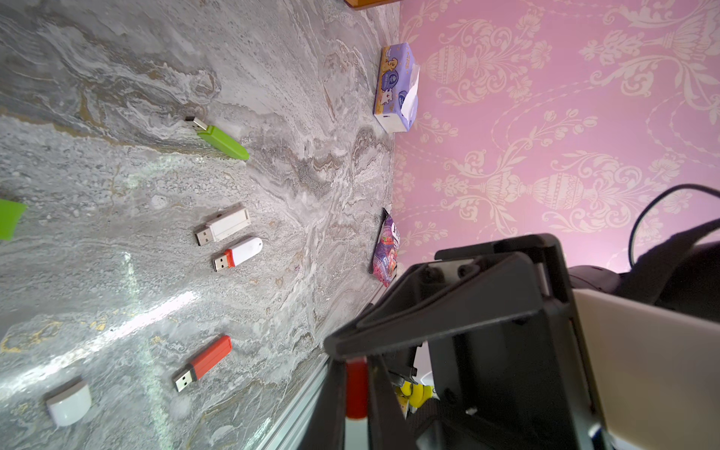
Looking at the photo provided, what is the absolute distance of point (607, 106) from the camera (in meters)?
0.524

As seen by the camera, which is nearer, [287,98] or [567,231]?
[287,98]

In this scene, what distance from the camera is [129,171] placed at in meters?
0.172

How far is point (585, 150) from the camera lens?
556mm

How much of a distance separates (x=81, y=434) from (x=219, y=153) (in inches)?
8.16

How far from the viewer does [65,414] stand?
0.152 meters

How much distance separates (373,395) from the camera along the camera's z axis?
2.82 inches

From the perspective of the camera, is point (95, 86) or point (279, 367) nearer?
point (95, 86)

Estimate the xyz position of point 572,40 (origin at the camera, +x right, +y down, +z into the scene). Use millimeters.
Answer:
(449, -352, 524)

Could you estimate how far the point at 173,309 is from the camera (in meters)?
0.208

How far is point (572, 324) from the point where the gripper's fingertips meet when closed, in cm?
8.8

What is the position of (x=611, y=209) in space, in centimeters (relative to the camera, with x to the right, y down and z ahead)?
(56.6, -2.4, 56.1)

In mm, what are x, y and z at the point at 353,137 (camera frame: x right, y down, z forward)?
(-7, -142, 458)

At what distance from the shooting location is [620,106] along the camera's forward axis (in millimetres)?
516

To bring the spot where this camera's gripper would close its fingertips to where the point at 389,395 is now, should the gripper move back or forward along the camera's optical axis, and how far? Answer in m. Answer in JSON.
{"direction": "back", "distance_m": 0.024}

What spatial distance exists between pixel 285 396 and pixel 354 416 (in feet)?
1.146

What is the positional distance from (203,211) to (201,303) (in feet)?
0.260

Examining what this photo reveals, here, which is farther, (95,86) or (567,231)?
(567,231)

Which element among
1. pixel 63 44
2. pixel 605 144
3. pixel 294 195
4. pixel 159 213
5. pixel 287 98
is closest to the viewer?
pixel 63 44

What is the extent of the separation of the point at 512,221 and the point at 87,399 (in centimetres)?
76.2

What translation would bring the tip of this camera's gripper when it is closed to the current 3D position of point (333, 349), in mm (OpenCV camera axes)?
(-8, -10, -11)

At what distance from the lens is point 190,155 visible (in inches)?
8.17

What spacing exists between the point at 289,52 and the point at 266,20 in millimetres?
37

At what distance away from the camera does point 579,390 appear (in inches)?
3.71

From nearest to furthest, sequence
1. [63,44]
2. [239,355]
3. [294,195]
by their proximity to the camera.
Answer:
1. [63,44]
2. [239,355]
3. [294,195]

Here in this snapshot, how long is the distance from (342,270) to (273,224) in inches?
8.24

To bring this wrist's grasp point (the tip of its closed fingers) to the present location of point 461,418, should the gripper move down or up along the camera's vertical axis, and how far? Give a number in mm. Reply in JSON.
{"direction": "down", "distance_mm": 38}
